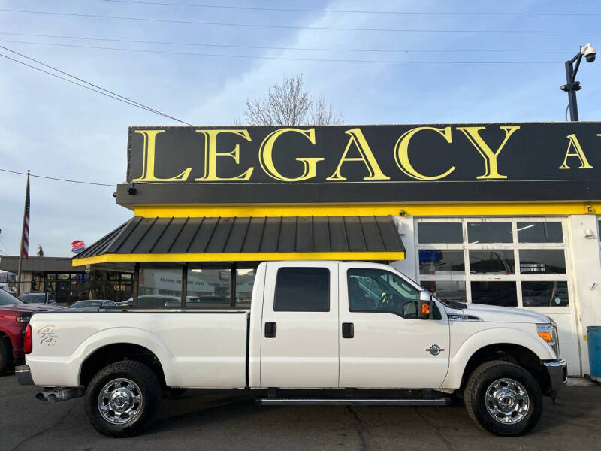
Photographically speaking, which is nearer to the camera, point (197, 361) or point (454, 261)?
point (197, 361)

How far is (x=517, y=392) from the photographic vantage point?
5328 mm

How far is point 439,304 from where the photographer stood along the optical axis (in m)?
5.55

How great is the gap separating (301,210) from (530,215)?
16.1 feet

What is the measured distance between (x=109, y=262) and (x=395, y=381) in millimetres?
5942

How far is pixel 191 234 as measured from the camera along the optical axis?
9.20 meters

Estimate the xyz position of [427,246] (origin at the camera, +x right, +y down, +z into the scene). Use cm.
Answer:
(270, 46, 980)

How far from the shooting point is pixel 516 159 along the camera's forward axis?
9.93 metres

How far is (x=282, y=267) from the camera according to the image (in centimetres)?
579

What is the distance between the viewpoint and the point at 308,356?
537cm

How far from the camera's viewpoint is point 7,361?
29.8 feet

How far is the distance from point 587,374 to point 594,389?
1094 mm

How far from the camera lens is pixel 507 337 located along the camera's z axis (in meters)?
5.40

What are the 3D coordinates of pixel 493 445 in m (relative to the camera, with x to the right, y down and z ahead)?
(2.14, 2.44, 5.09)

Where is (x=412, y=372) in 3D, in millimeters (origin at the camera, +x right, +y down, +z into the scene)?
(1300, 1712, 5348)

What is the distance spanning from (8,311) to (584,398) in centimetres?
1072

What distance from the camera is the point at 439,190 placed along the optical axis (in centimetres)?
963

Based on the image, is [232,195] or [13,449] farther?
[232,195]

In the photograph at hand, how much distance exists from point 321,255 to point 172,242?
2927 millimetres

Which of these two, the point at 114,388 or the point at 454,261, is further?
the point at 454,261

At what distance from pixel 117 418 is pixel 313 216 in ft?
18.6
